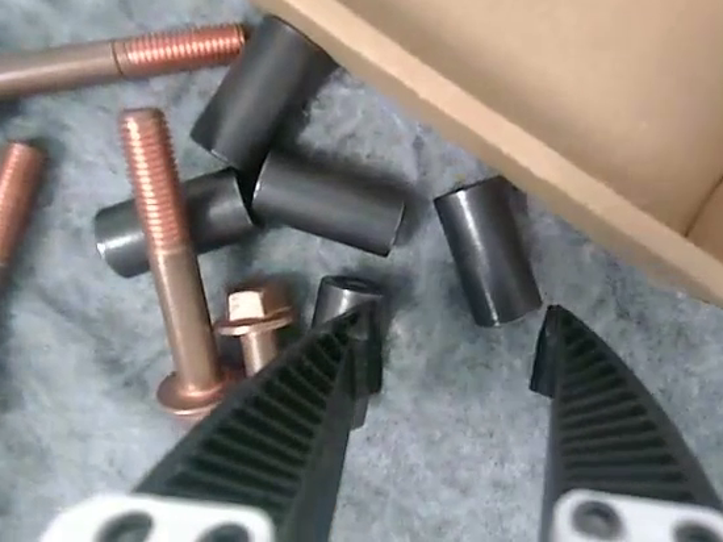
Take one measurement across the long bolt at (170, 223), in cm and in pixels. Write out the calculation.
Actual size ≈ 7.0 cm
Edges: (154, 108), (196, 410)
Size in pixels = √((196 - 154)² + (410 - 108)²) = 305 px
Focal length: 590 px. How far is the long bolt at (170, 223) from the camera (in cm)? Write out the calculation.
Distance from the camera = focal length · actual size / size in pixels = 590 · 7.0 / 305 = 13.5 cm
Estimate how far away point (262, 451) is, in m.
0.086
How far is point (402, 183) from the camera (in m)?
0.162
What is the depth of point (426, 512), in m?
0.162
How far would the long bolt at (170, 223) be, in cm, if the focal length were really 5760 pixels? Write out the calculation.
Distance from the camera = focal length · actual size / size in pixels = 5760 · 7.0 / 305 = 132.2 cm
